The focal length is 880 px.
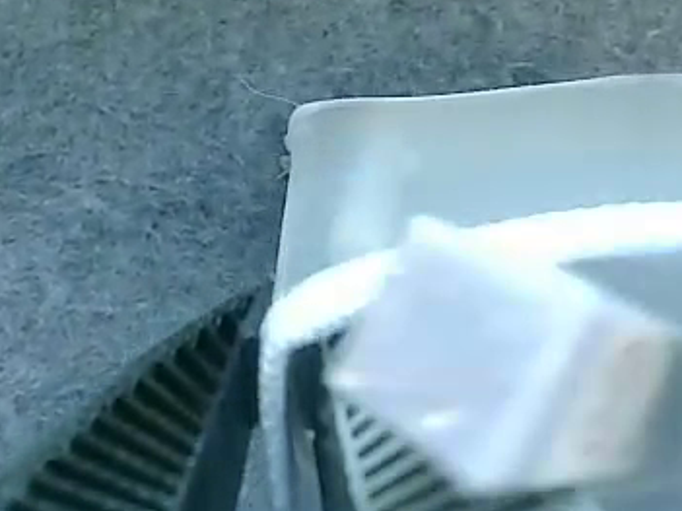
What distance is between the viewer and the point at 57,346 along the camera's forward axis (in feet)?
0.862

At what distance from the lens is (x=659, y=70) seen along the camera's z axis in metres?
0.284

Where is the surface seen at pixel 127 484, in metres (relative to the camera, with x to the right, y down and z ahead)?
(-0.022, 0.023, 0.091)

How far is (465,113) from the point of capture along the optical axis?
27.4 cm

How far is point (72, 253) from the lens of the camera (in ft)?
0.873

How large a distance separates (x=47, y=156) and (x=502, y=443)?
21.8cm

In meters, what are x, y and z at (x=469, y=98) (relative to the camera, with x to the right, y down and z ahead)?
(0.040, -0.050, 0.275)

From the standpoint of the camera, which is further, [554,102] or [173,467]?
[554,102]

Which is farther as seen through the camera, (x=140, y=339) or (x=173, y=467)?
(x=140, y=339)

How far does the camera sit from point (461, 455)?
8.9cm

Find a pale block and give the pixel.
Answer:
[498, 377]

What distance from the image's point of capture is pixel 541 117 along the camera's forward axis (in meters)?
0.275

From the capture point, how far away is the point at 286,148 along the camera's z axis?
0.274 m

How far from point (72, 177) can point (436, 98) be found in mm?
117

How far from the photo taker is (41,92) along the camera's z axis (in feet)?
0.891

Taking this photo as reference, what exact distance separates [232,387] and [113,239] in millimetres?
167

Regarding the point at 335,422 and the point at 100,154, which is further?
the point at 100,154

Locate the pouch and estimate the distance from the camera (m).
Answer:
(556,152), 0.273 m
